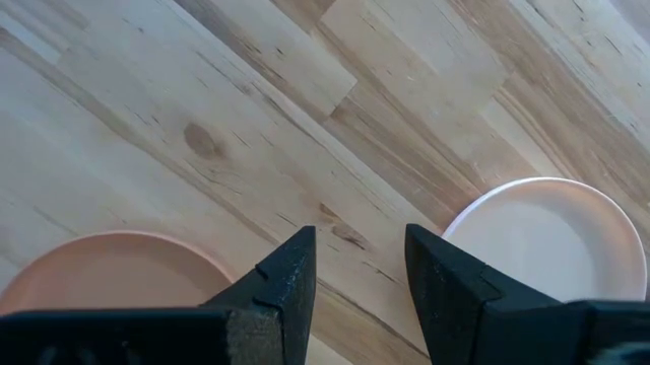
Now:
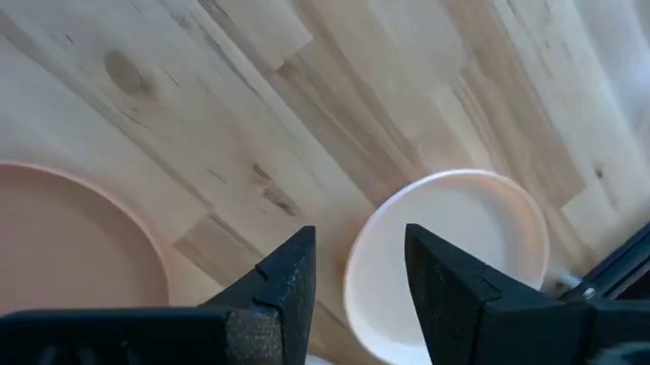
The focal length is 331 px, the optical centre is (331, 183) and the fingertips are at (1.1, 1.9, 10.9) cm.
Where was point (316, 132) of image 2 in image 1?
[373, 165]
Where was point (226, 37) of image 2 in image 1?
[282, 94]
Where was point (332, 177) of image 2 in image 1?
[395, 207]
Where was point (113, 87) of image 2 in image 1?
[192, 154]
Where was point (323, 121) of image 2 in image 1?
[378, 154]
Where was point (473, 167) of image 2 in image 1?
[537, 175]
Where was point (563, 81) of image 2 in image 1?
[614, 74]
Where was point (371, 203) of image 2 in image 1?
[437, 226]
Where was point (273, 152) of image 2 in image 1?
[336, 190]
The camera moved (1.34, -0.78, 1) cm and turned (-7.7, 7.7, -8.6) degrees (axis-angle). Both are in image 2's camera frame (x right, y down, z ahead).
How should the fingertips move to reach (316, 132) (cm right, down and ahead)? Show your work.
In image 1: (373, 165)
Lens distortion: small
Corrected for the turn = (373, 165) rotated by (7.7, -7.7, 8.6) degrees = (334, 123)
Shift in x = 334 - 316 = 18 px
Pixels from centre = 334 - 331 = 3 px
Depth = (focal length * move right - pixels from centre * move ahead) / shift = (331 * 1.34 - 3 * 1) / 18 = (443.54 - 3) / 18 = 440.54 / 18 = 24.5 cm
Right of the camera = (x - centre x) * depth / focal length = (316 - 331) * 24.5 / 331 = -1.1 cm
Down from the camera = (y - centre y) * depth / focal length = (132 - 183) * 24.5 / 331 = -3.8 cm
Offset = (right, down, depth) - fingertips = (-1.1, -3.8, 24.5) - (1.1, 1.9, 10.9) = (-2.2, -5.7, 13.6) cm
Between the fingers? no
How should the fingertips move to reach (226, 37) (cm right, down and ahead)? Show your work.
In image 1: (282, 94)
Lens distortion: small
Corrected for the turn = (282, 94) rotated by (7.7, -7.7, 8.6) degrees = (250, 31)
Shift in x = 250 - 226 = 24 px
Pixels from centre = 250 - 331 = -81 px
Depth = (focal length * move right - pixels from centre * move ahead) / shift = (331 * 1.34 - (-81) * 1) / 24 = (443.54 - (-81)) / 24 = 524.54 / 24 = 21.9 cm
Right of the camera = (x - centre x) * depth / focal length = (226 - 331) * 21.9 / 331 = -6.9 cm
Down from the camera = (y - centre y) * depth / focal length = (37 - 183) * 21.9 / 331 = -9.7 cm
Offset = (right, down, depth) - fingertips = (-6.9, -9.7, 21.9) - (1.1, 1.9, 10.9) = (-8.0, -11.6, 11.0) cm
Between the fingers? no
